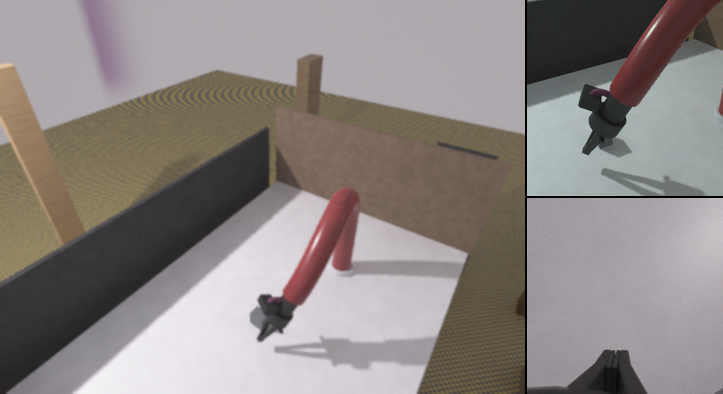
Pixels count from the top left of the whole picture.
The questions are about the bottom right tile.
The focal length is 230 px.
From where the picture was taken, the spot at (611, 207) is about 249 mm away.
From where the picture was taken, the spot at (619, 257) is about 222 mm away.
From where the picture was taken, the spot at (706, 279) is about 215 mm away.
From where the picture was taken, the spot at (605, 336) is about 188 mm away.
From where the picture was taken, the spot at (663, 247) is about 229 mm away.
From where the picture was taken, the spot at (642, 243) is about 230 mm away.
